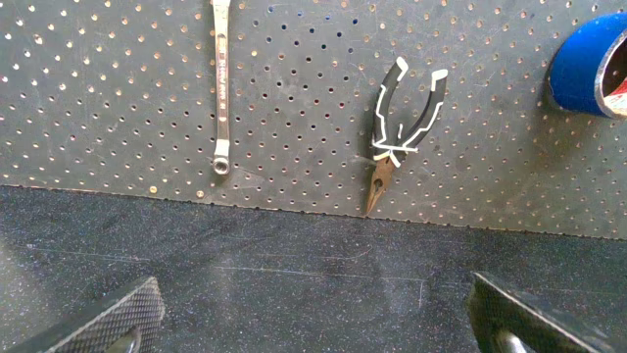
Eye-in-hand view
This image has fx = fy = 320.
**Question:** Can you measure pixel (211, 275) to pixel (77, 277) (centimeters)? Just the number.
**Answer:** 10.8

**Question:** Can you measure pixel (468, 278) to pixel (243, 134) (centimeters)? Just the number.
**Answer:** 27.2

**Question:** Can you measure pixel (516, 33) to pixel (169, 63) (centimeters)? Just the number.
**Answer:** 33.2

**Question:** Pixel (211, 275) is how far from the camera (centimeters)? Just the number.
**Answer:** 28.4

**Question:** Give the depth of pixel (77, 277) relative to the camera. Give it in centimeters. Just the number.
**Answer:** 26.3

